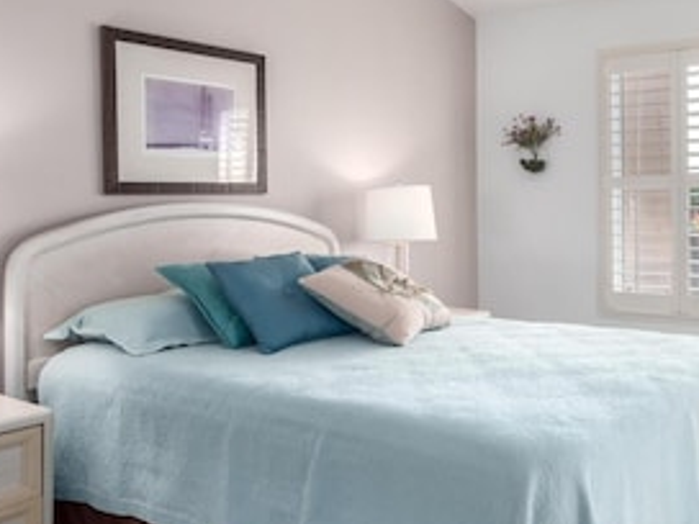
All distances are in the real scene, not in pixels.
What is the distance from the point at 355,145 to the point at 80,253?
1.72m

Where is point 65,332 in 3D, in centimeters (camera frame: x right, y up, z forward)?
(-99, -24, 314)

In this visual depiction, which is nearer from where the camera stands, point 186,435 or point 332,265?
point 186,435

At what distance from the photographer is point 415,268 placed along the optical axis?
4936 millimetres

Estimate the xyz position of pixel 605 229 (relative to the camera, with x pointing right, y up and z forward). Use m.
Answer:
(1.52, 0.19, 4.79)

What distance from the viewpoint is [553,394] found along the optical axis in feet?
7.15

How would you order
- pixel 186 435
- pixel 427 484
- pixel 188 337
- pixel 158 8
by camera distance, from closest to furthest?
pixel 427 484 → pixel 186 435 → pixel 188 337 → pixel 158 8

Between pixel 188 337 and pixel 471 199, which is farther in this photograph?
pixel 471 199

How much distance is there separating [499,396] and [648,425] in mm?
382

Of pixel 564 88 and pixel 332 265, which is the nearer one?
pixel 332 265

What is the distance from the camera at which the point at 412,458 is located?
6.35 ft

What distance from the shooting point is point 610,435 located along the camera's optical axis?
1896 millimetres

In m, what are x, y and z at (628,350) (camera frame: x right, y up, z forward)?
(0.92, -0.29, 2.67)

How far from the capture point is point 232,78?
152 inches

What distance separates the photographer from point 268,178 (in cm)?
409

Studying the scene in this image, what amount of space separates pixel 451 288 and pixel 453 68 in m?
1.39

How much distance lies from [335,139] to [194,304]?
1.56 m

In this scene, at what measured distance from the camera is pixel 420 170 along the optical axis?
4.95m

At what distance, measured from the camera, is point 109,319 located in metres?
3.02

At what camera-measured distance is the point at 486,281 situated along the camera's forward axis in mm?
5406

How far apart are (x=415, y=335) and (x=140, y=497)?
1053mm

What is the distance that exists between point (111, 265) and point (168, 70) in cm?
87

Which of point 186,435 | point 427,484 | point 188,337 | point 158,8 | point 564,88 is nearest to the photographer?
point 427,484
